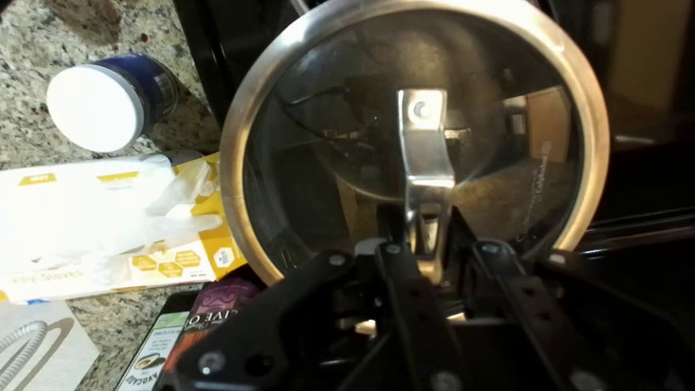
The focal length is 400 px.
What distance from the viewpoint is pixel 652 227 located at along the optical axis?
0.383m

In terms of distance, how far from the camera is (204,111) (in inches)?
15.12

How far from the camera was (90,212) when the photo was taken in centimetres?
36.7

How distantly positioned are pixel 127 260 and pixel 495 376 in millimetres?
399

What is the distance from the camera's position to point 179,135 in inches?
15.54

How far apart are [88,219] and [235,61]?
207mm

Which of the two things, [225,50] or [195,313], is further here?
[195,313]

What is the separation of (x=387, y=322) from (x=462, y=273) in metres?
0.062

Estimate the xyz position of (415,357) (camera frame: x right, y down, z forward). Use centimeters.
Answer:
(1.2, 3.0, 7.5)

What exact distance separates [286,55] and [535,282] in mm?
125

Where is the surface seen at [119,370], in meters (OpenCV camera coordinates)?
(-0.284, 0.215, 0.492)

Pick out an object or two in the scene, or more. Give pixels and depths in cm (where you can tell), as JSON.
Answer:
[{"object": "glove box", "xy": [109, 227], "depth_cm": 37.2}, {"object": "lid", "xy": [336, 152]}]

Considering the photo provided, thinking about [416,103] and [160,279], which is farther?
[160,279]

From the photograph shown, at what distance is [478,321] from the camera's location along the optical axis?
0.328 ft

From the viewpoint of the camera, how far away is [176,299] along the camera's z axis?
47.0 cm

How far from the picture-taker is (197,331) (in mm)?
363

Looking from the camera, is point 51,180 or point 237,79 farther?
point 51,180

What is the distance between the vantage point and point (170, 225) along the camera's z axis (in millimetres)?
368
